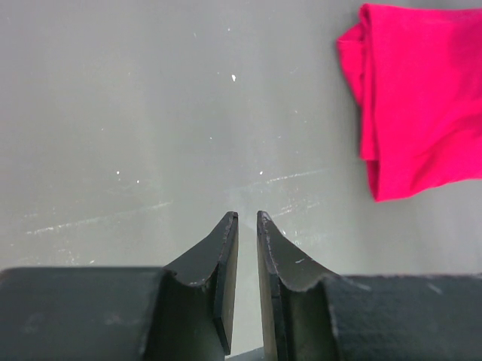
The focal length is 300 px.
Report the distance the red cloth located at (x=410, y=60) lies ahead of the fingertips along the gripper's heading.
0.235 metres
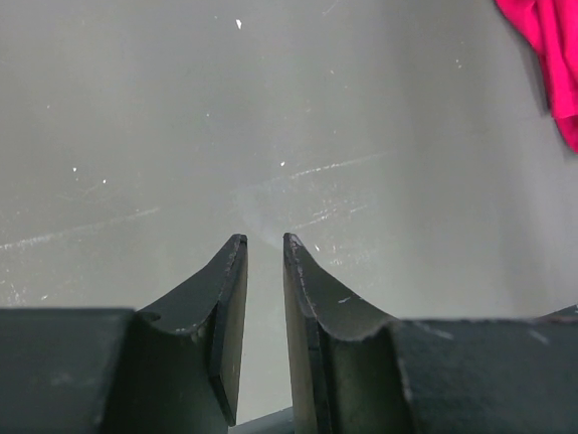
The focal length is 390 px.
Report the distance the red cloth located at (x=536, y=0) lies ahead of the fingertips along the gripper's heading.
0.240 metres
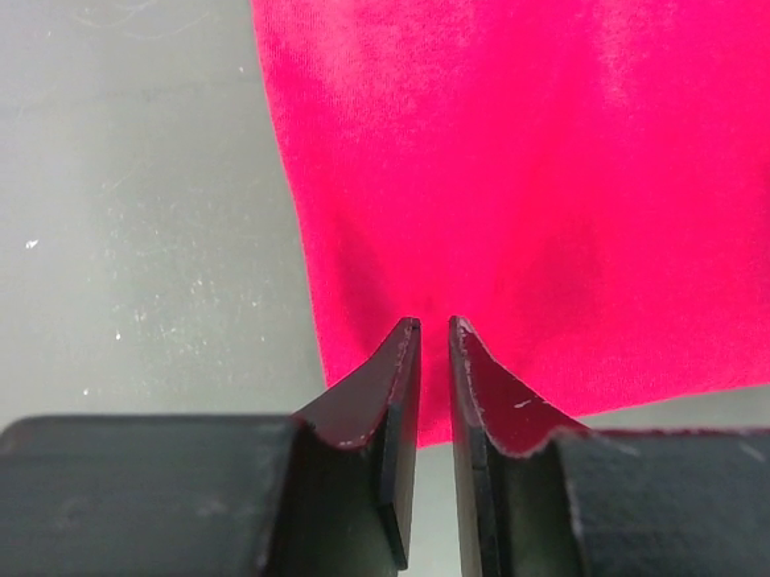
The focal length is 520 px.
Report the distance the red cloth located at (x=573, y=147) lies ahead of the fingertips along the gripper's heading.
0.037 metres
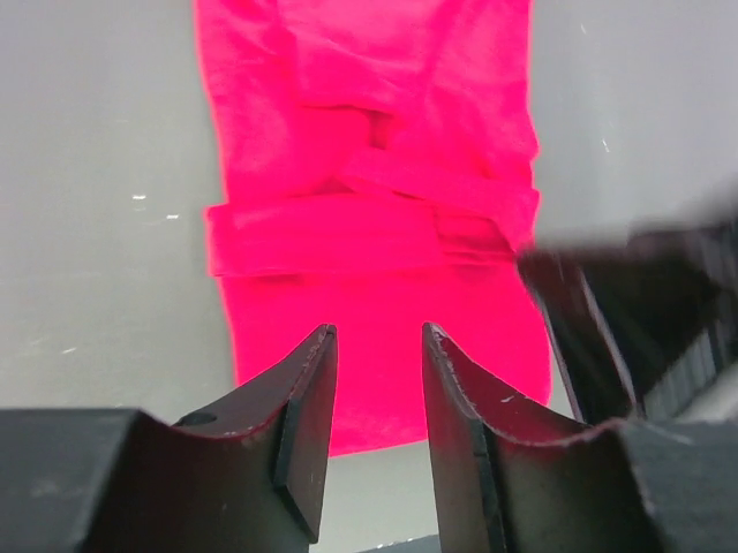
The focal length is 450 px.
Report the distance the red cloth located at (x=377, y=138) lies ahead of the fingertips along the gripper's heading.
0.154 metres
